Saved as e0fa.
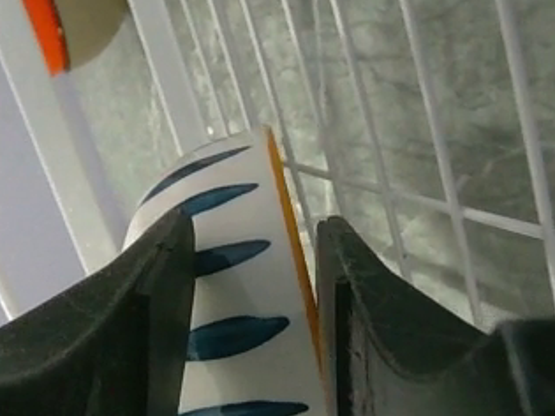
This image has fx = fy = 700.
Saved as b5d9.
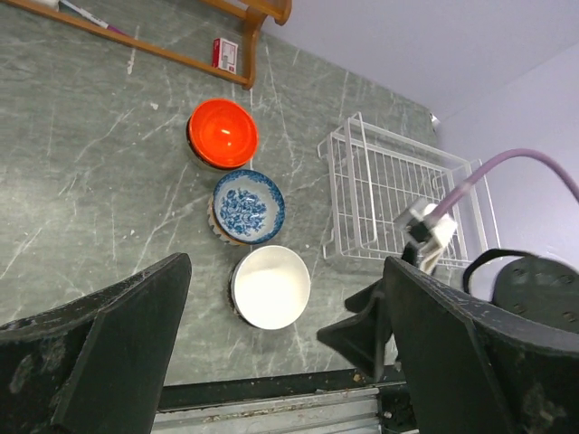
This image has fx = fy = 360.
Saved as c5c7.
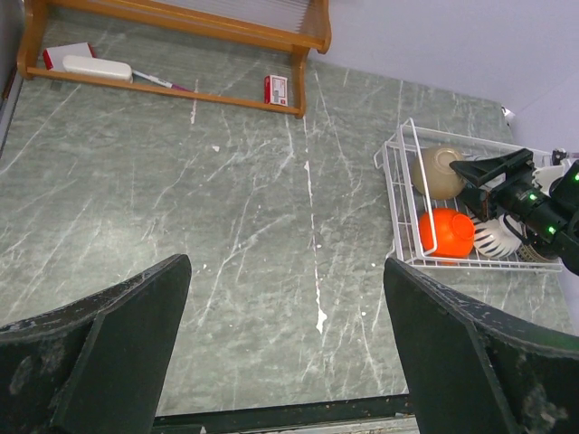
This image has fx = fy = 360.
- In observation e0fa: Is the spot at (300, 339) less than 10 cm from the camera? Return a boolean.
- false
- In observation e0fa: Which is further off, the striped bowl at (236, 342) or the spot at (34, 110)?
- the spot at (34, 110)
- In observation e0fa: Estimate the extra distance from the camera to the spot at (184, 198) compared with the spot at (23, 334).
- 8.9 cm
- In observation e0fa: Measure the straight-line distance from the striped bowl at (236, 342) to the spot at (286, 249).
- 2.3 cm
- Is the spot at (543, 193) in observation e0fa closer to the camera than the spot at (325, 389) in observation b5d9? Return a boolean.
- true
